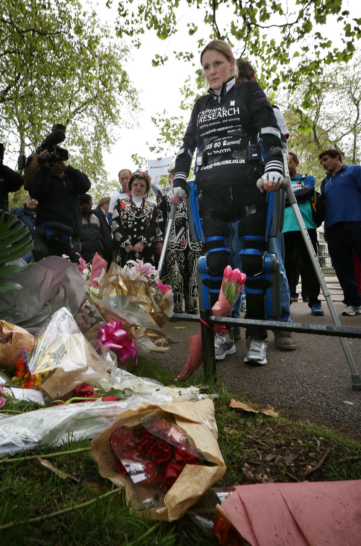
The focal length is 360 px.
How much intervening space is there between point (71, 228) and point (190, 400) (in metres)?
2.77

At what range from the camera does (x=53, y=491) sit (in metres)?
1.06

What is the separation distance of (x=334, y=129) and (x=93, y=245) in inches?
738

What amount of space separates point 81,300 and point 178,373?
0.85 m

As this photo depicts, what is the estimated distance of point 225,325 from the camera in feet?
6.31

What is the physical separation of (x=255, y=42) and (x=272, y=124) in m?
4.00

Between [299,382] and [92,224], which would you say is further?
[92,224]

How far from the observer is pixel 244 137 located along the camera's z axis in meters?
2.73

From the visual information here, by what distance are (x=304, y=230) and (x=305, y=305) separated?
173 inches

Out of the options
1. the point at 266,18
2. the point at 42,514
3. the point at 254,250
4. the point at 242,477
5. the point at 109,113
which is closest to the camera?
the point at 42,514

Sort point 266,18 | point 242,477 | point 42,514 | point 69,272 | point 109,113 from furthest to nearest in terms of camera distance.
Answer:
point 109,113 > point 266,18 > point 69,272 > point 242,477 > point 42,514

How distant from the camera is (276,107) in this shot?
3.09 m

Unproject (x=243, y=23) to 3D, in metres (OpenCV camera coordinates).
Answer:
(0.93, -3.69, 5.36)

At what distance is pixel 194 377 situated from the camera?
2174mm

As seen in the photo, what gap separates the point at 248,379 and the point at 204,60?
2.40 meters

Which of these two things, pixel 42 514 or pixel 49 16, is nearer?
pixel 42 514

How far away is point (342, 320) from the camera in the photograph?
4520 millimetres

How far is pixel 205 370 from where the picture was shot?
2.05 meters

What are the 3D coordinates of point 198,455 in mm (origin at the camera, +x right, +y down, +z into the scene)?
(50, 504, 1002)

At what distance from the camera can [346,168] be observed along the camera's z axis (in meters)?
5.30

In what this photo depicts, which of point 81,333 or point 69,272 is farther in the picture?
point 69,272

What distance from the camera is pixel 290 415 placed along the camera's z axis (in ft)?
5.81

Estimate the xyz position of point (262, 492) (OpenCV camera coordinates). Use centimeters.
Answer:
(22, 59, 97)
